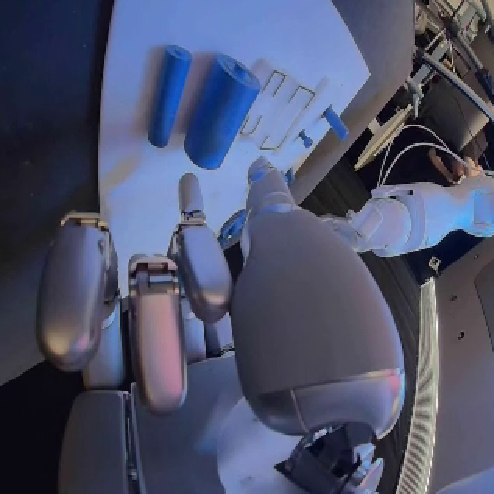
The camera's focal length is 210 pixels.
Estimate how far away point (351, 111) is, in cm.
37.2
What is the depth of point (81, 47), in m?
0.064
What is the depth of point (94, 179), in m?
0.123
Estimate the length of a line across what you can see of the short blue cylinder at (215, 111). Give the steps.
True size ~ 3.0 cm
Opposite edges: (199, 105), (242, 123)
Apparent size = sqrt((242 - 199)**2 + (123 - 105)**2) = 47 px
